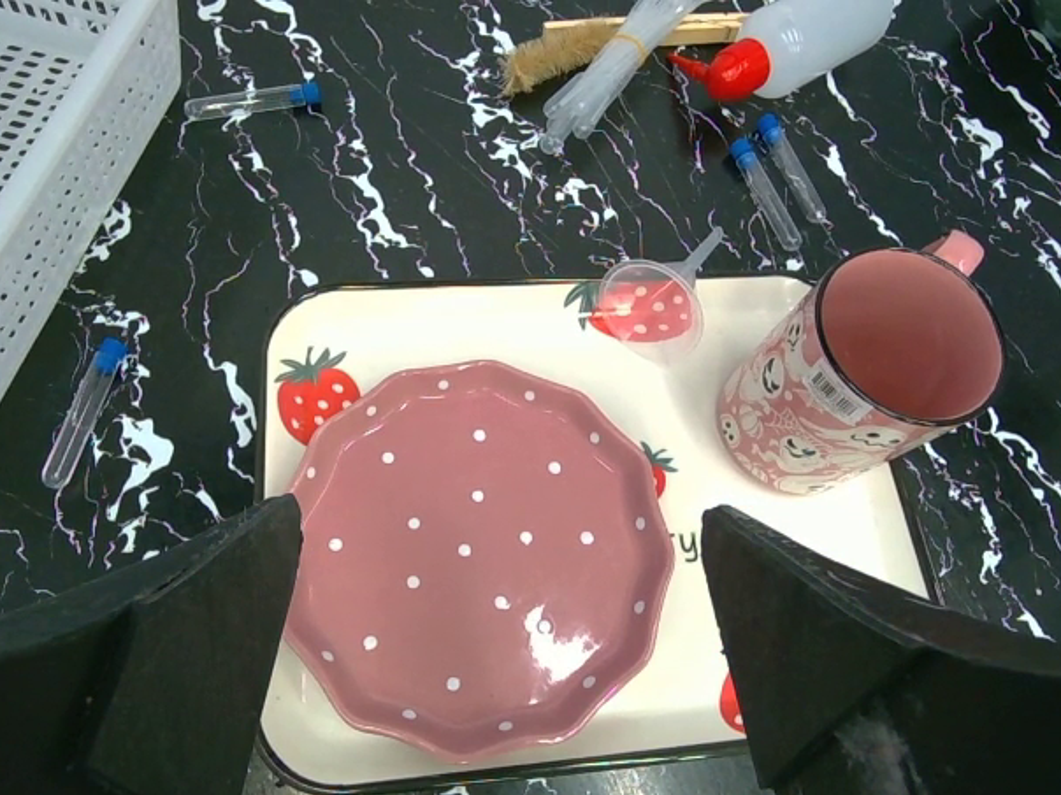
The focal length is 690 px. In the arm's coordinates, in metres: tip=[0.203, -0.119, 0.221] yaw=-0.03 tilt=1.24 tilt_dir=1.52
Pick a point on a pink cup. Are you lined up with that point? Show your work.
Pink cup: pixel (887, 358)
Where the gripper would land if lowered vertically: (472, 614)
Offset right in the picture ~ 0.191 m
Offset up in the picture ~ 0.115 m
Picture right, in the arm's axes = (cos(yaw), sin(yaw)) = (cos(-0.03), sin(-0.03)) = (1.000, -0.030)
Picture up, in the arm's axes = (-sin(yaw), cos(yaw)) = (0.030, 1.000)
Move = offset right * picture right + offset up * picture up = 0.191 * (1.000, -0.030) + 0.115 * (0.030, 1.000) = (0.194, 0.109) m
Target = tip + move = (0.203, -0.119) + (0.194, 0.109) = (0.397, -0.010) m
Distance to move = sqrt(0.194**2 + 0.109**2) = 0.223 m
Lined up (within 0.02 m)? 0.223 >= 0.02, so no
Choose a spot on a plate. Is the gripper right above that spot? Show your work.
Plate: pixel (489, 553)
Where the gripper would land if lowered vertically: (472, 614)
Offset right in the picture ~ 0.007 m
Offset up in the picture ~ 0.030 m
Picture right, in the arm's axes = (cos(yaw), sin(yaw)) = (cos(-0.03), sin(-0.03)) = (1.000, -0.030)
Picture up, in the arm's axes = (-sin(yaw), cos(yaw)) = (0.030, 1.000)
Move = offset right * picture right + offset up * picture up = 0.007 * (1.000, -0.030) + 0.030 * (0.030, 1.000) = (0.008, 0.030) m
Target = tip + move = (0.203, -0.119) + (0.008, 0.030) = (0.211, -0.089) m
Distance to move = sqrt(0.008**2 + 0.030**2) = 0.031 m
Lined up (within 0.02 m)? 0.031 >= 0.02, so no
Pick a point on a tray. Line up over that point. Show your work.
Tray: pixel (389, 329)
Where the gripper would land if lowered vertically: (472, 614)
Offset right in the picture ~ -0.054 m
Offset up in the picture ~ 0.158 m
Picture right, in the arm's axes = (cos(yaw), sin(yaw)) = (cos(-0.03), sin(-0.03)) = (1.000, -0.030)
Picture up, in the arm's axes = (-sin(yaw), cos(yaw)) = (0.030, 1.000)
Move = offset right * picture right + offset up * picture up = -0.054 * (1.000, -0.030) + 0.158 * (0.030, 1.000) = (-0.049, 0.160) m
Target = tip + move = (0.203, -0.119) + (-0.049, 0.160) = (0.154, 0.041) m
Distance to move = sqrt((-0.049)**2 + 0.160**2) = 0.167 m
Lined up already (within 0.02 m)? 0.167 >= 0.02, so no
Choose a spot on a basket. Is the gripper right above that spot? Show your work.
Basket: pixel (64, 139)
Where the gripper would land if lowered vertically: (472, 614)
Offset right in the picture ~ -0.197 m
Offset up in the picture ~ 0.194 m
Picture right, in the arm's axes = (cos(yaw), sin(yaw)) = (cos(-0.03), sin(-0.03)) = (1.000, -0.030)
Picture up, in the arm's axes = (-sin(yaw), cos(yaw)) = (0.030, 1.000)
Move = offset right * picture right + offset up * picture up = -0.197 * (1.000, -0.030) + 0.194 * (0.030, 1.000) = (-0.191, 0.200) m
Target = tip + move = (0.203, -0.119) + (-0.191, 0.200) = (0.012, 0.081) m
Distance to move = sqrt((-0.191)**2 + 0.200**2) = 0.277 m
Lined up (within 0.02 m)? 0.277 >= 0.02, so no
